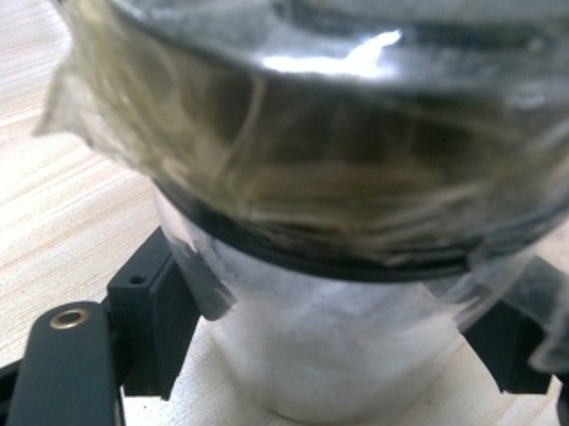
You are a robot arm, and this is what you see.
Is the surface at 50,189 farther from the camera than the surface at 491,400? Yes.
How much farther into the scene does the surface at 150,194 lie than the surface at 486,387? 55 mm.
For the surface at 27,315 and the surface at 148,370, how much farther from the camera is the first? 75 mm.
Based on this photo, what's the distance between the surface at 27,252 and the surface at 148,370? 121 mm.
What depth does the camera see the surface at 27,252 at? 157 mm.
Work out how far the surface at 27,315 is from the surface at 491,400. 164 mm.
